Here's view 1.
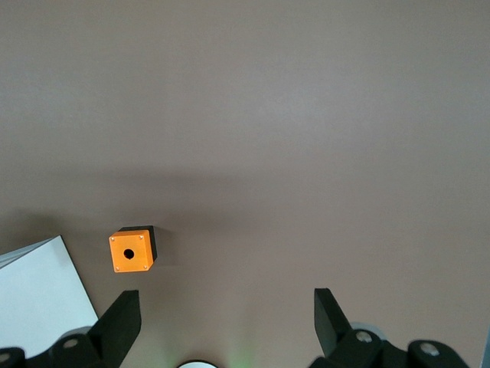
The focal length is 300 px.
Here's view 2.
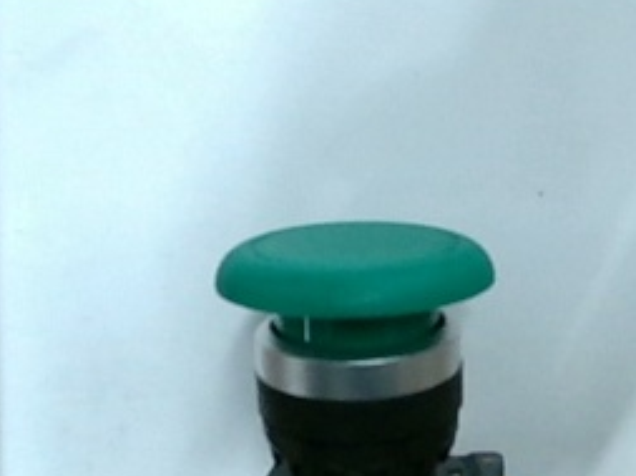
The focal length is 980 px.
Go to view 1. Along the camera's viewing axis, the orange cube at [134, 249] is 60.0 cm out.
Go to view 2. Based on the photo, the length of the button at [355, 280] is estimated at 4.0 cm.
